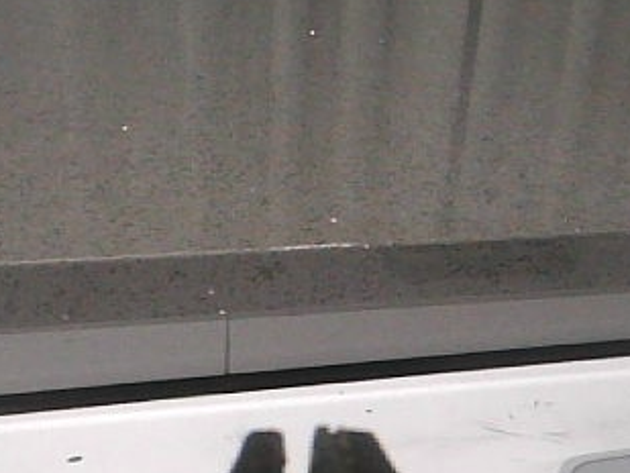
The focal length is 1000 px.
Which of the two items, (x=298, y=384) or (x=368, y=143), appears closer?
(x=298, y=384)

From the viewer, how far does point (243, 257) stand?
0.540 meters

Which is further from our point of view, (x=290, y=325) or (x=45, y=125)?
(x=45, y=125)

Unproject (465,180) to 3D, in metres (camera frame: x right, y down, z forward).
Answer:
(0.096, -0.036, 0.640)

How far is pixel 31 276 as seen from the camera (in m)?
0.518

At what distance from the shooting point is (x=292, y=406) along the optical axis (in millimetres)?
572

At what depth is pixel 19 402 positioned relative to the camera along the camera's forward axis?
560 mm

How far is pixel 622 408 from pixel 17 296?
0.351 metres

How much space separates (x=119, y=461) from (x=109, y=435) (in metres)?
0.023

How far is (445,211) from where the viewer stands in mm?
597

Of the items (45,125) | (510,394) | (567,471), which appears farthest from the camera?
(45,125)

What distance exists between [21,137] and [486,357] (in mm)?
336

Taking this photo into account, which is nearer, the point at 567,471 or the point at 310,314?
the point at 567,471

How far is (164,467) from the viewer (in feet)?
1.705

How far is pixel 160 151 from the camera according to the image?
2.159ft

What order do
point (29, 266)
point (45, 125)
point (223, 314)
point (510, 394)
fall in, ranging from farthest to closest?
point (45, 125) > point (510, 394) > point (223, 314) > point (29, 266)

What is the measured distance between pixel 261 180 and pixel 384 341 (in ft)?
0.413

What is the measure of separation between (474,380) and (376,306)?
0.082 meters

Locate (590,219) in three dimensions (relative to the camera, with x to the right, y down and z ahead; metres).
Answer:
(0.164, -0.010, 0.599)

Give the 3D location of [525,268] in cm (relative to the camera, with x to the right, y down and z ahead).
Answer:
(12.3, 1.9, 58.5)

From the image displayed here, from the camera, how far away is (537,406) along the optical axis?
1.922ft

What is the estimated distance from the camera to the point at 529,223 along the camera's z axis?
589 mm

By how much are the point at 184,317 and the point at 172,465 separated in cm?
8.2
